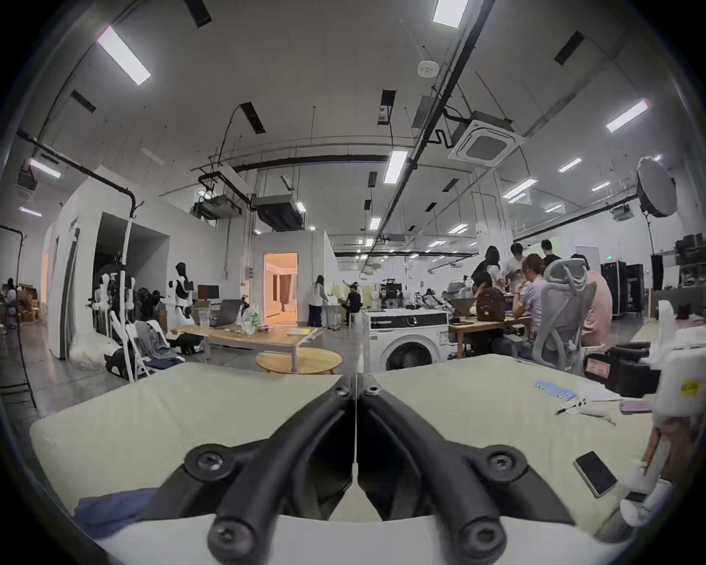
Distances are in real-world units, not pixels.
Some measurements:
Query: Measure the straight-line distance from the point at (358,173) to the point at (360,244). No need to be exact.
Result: approx. 2.8 m
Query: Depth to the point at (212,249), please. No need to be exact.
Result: approx. 5.0 m
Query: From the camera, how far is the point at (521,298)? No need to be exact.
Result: approx. 1.2 m
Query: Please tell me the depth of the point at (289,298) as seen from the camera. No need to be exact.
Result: approx. 6.2 m
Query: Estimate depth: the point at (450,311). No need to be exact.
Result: approx. 1.6 m
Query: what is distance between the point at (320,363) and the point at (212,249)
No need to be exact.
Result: approx. 5.2 m
